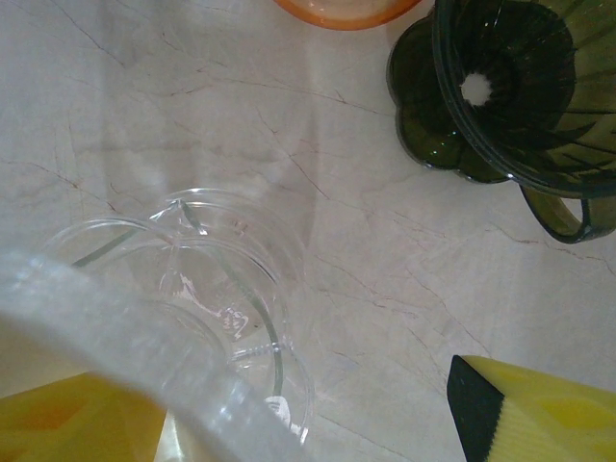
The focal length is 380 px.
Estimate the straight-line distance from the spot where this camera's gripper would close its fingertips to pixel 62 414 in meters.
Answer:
0.052

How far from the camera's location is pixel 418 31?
0.183 meters

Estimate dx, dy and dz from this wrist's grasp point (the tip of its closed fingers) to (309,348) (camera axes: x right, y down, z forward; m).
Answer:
(0.002, 0.030, 0.119)

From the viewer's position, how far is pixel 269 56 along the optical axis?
193 mm

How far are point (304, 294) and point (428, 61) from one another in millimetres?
134

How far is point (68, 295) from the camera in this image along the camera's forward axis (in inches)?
8.11

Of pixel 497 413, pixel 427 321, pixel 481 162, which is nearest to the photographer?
pixel 497 413

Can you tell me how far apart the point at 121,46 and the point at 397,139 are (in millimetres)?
149

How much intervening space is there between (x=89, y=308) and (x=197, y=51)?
0.492 ft

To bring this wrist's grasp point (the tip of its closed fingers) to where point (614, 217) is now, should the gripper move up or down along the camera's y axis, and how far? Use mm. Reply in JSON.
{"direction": "up", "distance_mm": 41}

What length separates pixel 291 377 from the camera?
213mm

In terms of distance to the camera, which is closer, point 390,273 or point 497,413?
point 497,413

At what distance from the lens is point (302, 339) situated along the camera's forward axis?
21.1cm

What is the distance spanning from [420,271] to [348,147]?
0.256 ft

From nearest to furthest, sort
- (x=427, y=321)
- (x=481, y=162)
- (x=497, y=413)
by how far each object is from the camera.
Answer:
1. (x=497, y=413)
2. (x=481, y=162)
3. (x=427, y=321)

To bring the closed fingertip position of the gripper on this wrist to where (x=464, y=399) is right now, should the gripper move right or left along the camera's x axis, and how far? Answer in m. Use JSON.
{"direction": "right", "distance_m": 0.035}

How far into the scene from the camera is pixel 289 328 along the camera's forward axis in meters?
0.210

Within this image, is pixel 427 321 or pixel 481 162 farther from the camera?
pixel 427 321

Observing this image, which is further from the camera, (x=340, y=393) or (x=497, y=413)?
(x=340, y=393)

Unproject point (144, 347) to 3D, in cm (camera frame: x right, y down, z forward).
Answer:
(-8.8, 6.4, 20.8)

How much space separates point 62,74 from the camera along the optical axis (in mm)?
192

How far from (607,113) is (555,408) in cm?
13.6

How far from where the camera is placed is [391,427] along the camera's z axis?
218mm

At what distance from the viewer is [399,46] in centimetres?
18.5

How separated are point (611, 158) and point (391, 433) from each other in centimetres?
17.7

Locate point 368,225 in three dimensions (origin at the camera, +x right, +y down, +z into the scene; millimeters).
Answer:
(35, -4, 205)

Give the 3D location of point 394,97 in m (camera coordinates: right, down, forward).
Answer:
(0.046, -0.069, 0.193)
